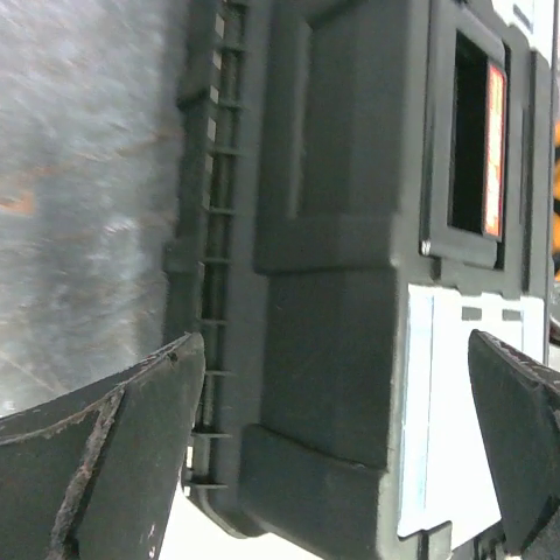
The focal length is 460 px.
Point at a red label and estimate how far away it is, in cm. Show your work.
Location: (495, 84)
Opposite edges: (492, 234), (496, 68)
Span in pixels = sqrt((496 - 492)^2 + (234 - 68)^2) = 166 px
Actual span ≈ 8.8 cm
Depth = focal length * actual span / span in pixels = 460 * 8.8 / 166 = 24.4 cm
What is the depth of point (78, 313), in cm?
28.6
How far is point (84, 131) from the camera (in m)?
0.288
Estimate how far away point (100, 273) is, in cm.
29.6
